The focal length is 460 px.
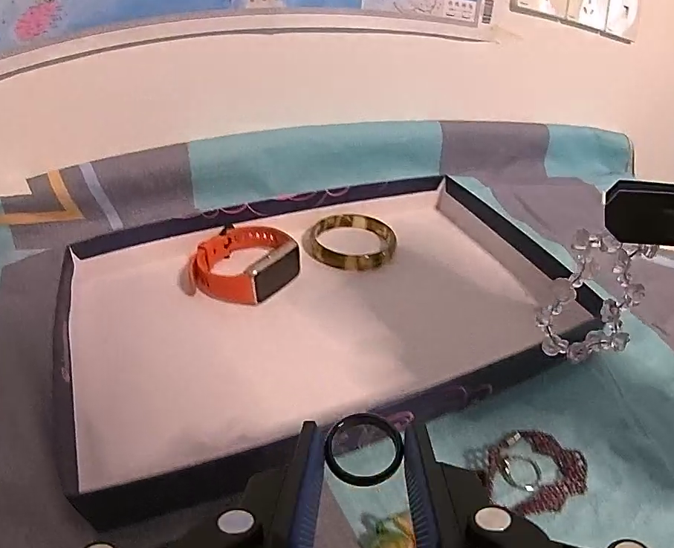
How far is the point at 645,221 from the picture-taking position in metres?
0.130

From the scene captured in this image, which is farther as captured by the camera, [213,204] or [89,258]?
[213,204]

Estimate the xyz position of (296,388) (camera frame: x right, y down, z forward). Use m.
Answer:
(-0.021, 0.057, 0.222)

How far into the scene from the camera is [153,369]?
0.733ft

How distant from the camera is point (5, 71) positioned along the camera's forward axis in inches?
10.49

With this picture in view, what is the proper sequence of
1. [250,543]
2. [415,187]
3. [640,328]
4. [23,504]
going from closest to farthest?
1. [250,543]
2. [23,504]
3. [640,328]
4. [415,187]

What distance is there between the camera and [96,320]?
0.249 metres

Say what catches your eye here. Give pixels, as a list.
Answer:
- clear bead bracelet (591, 302)
- black ring (365, 452)

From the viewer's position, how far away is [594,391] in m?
0.226

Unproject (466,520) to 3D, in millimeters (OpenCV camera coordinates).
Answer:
(24, 46, 74)

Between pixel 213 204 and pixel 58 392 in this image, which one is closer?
pixel 58 392

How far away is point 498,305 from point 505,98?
0.316 m

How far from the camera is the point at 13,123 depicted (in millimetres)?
293

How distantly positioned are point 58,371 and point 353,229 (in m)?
0.232

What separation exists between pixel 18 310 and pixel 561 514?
0.337m

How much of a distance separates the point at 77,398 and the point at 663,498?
307 mm

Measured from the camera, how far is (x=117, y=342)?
237 mm

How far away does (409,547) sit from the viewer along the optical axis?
0.494 feet
